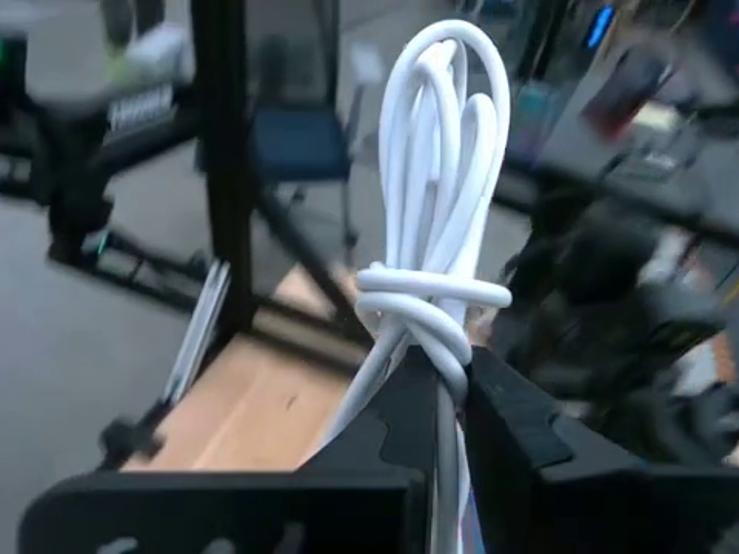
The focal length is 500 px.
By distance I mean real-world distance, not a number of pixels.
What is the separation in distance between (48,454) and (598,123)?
1.60 metres

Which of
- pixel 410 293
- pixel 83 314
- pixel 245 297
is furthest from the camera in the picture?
pixel 83 314

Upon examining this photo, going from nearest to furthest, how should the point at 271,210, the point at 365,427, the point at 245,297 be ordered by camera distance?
1. the point at 365,427
2. the point at 271,210
3. the point at 245,297

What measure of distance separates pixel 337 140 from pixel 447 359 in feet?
5.73

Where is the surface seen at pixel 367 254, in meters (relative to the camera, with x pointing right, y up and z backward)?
(-0.007, 0.097, -2.200)

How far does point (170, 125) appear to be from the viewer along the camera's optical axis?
70.3cm

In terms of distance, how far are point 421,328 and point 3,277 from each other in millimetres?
2187

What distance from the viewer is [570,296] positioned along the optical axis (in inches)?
15.01

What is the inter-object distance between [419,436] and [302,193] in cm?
249.0

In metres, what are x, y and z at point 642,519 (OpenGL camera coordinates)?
(0.022, -0.020, -0.039)

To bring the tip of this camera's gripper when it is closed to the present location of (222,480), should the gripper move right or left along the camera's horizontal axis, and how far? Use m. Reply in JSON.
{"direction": "left", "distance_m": 0.028}

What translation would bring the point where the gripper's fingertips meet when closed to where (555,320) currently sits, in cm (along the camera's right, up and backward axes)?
(12.7, -1.5, -27.2)

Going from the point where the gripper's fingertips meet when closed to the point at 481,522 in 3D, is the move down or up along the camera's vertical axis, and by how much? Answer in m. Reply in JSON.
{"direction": "down", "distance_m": 0.024}

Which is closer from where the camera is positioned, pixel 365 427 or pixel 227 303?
pixel 365 427

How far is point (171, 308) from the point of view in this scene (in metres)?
0.65

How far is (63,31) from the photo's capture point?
3280mm

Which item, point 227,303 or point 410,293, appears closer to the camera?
point 410,293

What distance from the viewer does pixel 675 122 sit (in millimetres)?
1018

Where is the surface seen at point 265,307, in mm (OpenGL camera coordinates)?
(-132, -39, -648)

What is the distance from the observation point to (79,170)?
0.60m

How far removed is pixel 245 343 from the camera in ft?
2.05

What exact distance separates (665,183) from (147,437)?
0.83 meters

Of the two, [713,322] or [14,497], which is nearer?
[713,322]

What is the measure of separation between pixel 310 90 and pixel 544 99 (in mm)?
1120

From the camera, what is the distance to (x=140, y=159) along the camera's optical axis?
677 mm

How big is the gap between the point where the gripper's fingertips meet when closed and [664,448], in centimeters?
23.6

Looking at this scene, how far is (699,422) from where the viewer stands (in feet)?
0.93
